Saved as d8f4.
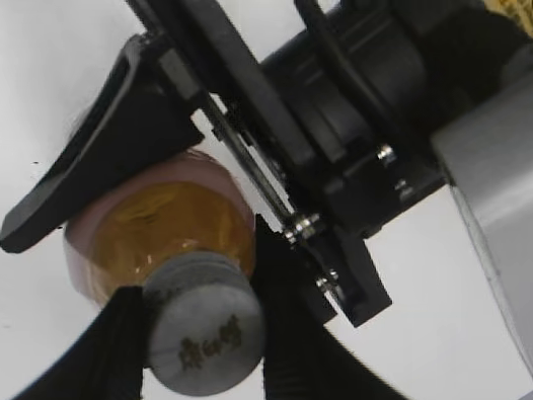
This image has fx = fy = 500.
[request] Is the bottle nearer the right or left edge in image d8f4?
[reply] left
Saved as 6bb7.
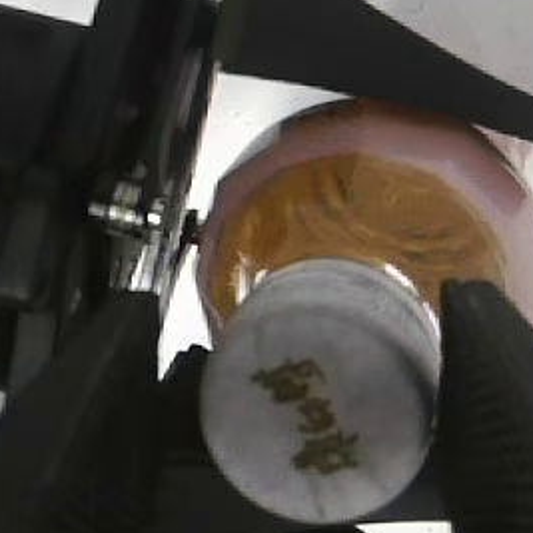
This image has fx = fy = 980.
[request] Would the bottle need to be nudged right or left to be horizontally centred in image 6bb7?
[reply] left
